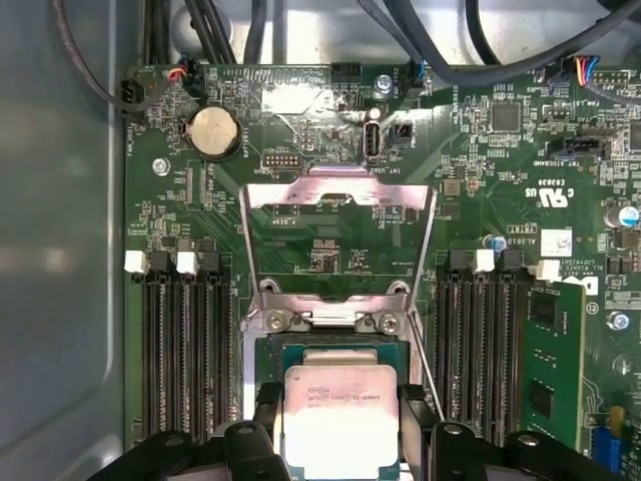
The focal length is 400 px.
the thin locking lever at (x=427, y=372) / pixel (x=548, y=295) distance	6 cm
the thin locking lever at (x=427, y=372) distance from lens	17 cm
farther item, pixel (x=62, y=212) vs pixel (x=273, y=355)	pixel (x=273, y=355)
farther from lens, pixel (x=80, y=359) or pixel (x=177, y=17)	pixel (x=177, y=17)
distance from camera to pixel (x=548, y=295)	15 cm
direct distance pixel (x=588, y=234)–pixel (x=80, y=359)	21 cm
camera-to-pixel (x=588, y=234) distance	17 cm
